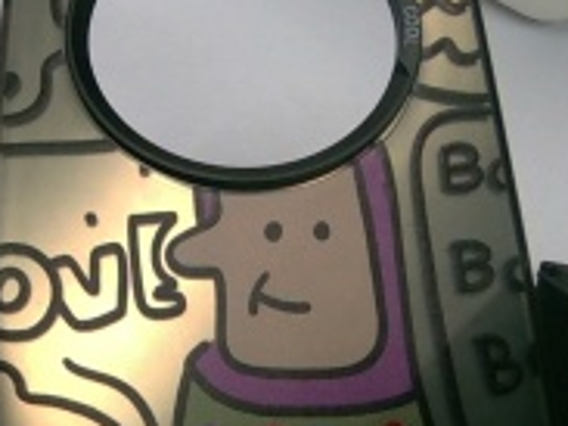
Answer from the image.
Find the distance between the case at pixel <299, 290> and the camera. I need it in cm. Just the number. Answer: 8.7
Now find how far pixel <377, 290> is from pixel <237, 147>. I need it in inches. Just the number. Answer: 5.7
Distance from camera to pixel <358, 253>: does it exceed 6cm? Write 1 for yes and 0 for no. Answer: 1
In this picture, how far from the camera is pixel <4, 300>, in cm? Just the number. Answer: 8.2
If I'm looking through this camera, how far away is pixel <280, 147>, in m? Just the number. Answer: 0.232
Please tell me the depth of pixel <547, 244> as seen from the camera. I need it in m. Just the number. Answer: 0.233
